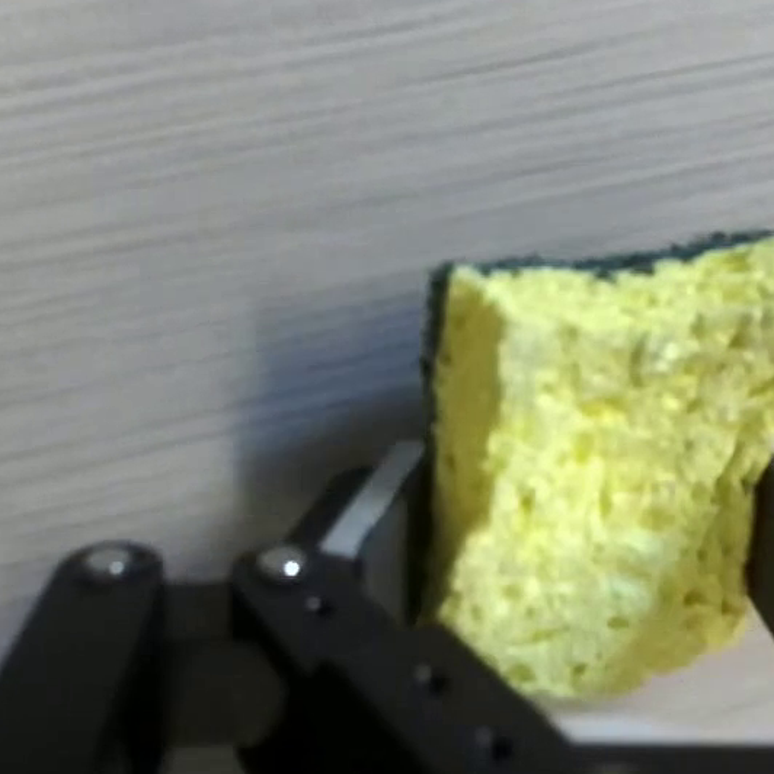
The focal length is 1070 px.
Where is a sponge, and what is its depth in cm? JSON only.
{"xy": [614, 365], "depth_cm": 13.2}
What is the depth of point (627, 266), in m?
0.136
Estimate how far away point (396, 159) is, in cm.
14.6
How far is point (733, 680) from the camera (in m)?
0.195
